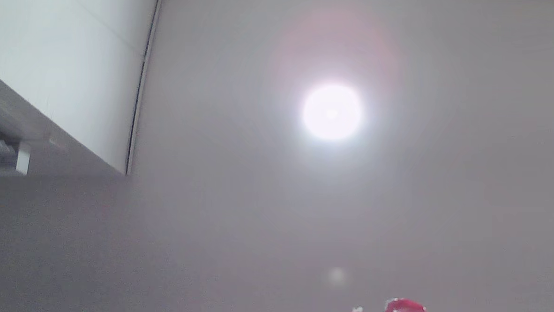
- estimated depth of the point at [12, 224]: 81cm.
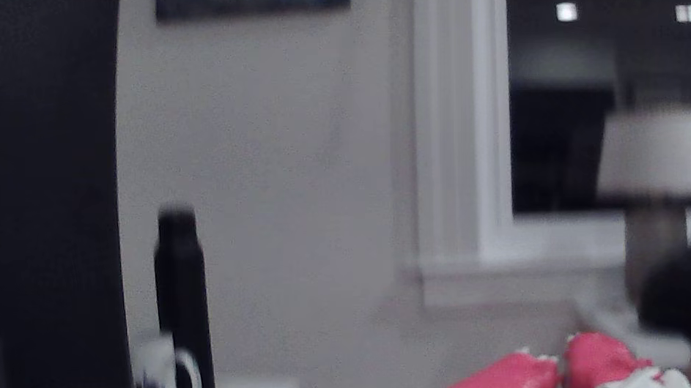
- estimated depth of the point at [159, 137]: 207cm.
